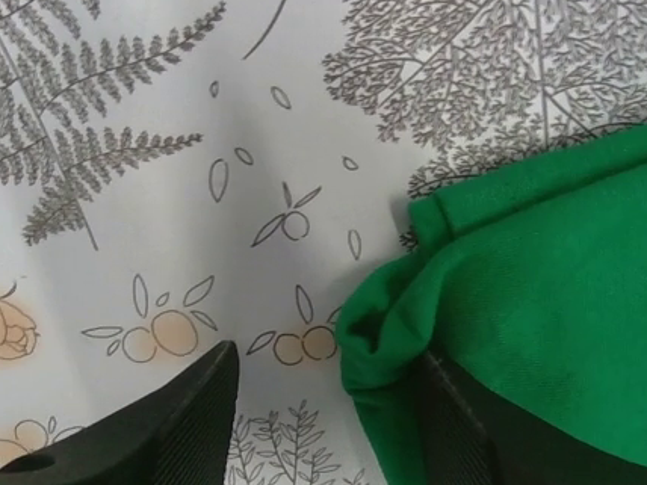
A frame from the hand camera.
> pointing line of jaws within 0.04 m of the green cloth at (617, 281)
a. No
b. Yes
a
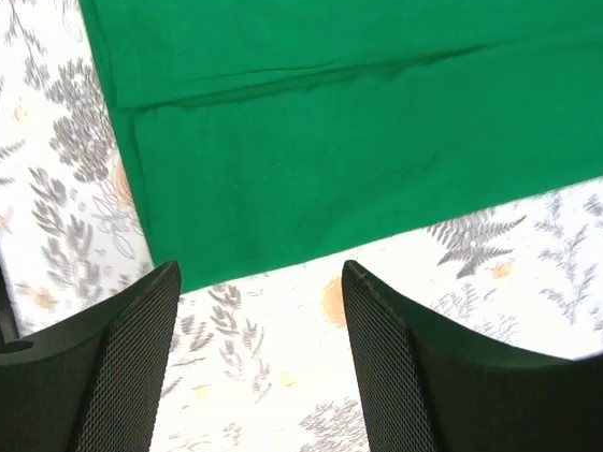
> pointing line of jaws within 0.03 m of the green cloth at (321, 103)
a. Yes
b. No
b
